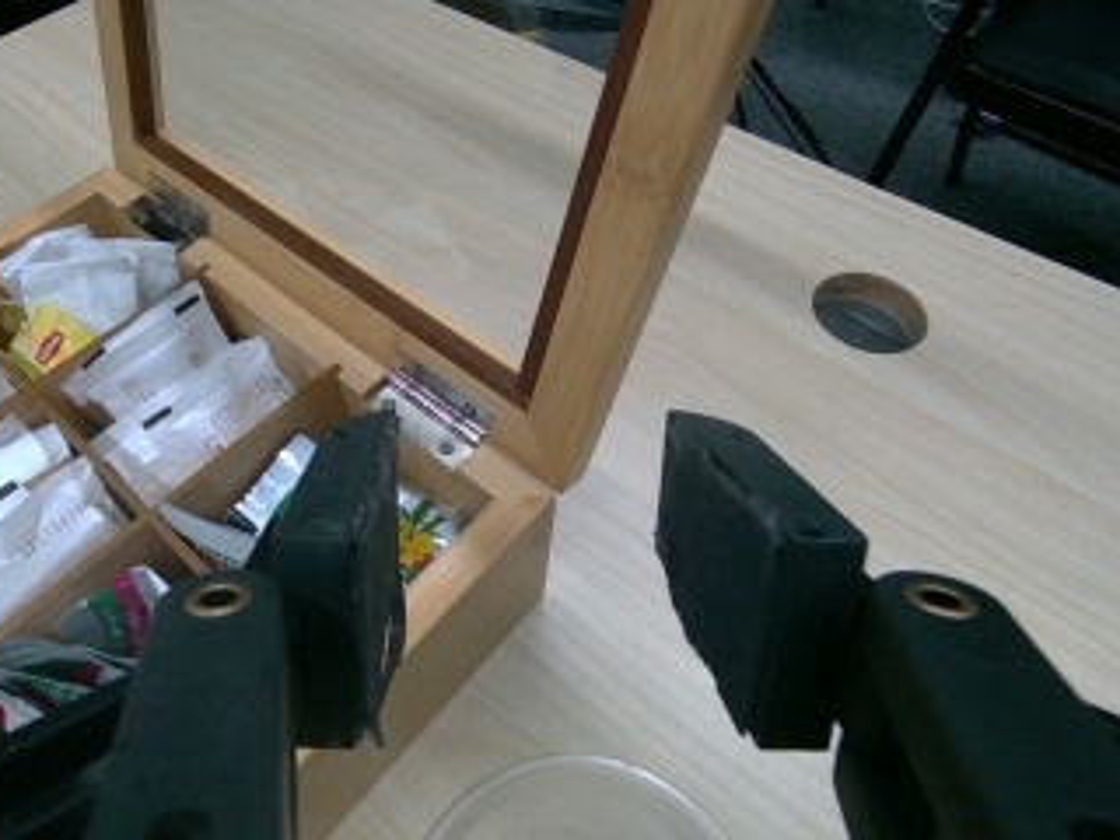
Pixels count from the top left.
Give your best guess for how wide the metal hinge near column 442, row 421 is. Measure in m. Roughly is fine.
0.02m
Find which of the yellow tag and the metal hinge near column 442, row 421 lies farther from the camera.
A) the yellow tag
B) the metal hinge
A
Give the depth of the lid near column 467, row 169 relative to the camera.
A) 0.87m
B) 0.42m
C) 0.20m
C
